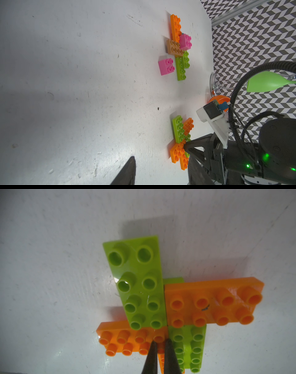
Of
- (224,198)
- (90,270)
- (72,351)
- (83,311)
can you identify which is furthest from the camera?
(72,351)

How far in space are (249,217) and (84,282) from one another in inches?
5.14

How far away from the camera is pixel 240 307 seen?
0.075 m

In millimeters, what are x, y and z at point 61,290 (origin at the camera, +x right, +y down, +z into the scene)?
(-81, 6, 96)

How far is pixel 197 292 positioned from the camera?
2.82 inches

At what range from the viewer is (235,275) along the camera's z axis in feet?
0.275

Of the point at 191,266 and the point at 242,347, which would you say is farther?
the point at 242,347

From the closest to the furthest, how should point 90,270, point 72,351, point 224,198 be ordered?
point 224,198 → point 90,270 → point 72,351

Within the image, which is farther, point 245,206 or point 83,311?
point 83,311

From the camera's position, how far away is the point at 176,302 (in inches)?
2.94

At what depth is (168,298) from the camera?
0.074 m

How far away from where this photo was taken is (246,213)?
2.57 inches

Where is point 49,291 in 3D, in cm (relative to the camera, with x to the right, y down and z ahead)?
(-9.4, 0.7, 9.7)

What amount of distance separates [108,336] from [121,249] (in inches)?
2.92

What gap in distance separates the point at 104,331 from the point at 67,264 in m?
0.061

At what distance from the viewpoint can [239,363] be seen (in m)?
0.140

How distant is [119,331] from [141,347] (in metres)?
0.025

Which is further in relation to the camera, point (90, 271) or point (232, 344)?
point (232, 344)

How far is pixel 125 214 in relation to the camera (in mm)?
68

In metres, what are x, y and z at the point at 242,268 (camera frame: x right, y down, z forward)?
(0.074, -0.011, 0.081)

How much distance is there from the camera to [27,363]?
158mm

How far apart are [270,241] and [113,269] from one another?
10.9cm

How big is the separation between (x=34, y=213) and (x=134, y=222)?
67 millimetres
